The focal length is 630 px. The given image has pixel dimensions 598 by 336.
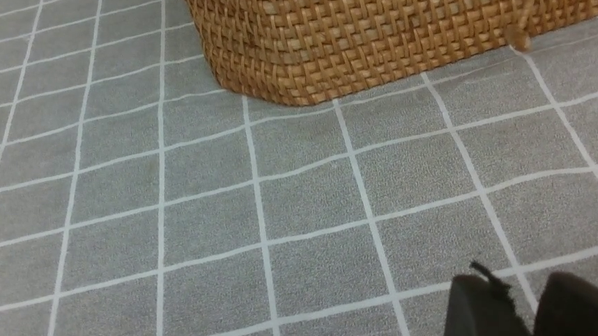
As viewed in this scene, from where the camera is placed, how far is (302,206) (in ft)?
0.943

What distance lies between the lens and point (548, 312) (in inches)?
4.22

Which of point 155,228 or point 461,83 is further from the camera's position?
point 461,83

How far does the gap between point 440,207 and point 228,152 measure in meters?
0.111

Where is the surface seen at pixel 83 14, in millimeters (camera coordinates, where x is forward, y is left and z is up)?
(457, 159, 113)

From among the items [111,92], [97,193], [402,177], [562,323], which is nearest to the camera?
[562,323]

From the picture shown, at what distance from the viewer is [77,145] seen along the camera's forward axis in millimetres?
350

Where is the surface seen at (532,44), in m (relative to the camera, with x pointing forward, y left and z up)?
(0.339, -0.122, 0.065)

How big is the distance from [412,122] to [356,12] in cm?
6.0

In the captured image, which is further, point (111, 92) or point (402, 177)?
point (111, 92)

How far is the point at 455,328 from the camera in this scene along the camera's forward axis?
0.366 feet

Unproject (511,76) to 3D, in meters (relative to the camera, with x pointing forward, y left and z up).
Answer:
(0.325, -0.107, 0.046)

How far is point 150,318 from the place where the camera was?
0.851ft

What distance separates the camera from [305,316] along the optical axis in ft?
0.812

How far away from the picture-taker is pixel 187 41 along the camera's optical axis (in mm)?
405

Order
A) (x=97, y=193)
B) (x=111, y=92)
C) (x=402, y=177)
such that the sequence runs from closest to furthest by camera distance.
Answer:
(x=402, y=177), (x=97, y=193), (x=111, y=92)

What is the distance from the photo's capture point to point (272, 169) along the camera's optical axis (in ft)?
1.012

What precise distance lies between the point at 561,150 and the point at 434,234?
72 millimetres

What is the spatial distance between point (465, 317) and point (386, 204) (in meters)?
0.177

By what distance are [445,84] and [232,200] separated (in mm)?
126

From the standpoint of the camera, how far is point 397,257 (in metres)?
0.260

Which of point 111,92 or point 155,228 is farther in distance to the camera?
point 111,92

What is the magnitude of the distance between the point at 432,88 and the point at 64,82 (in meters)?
0.230
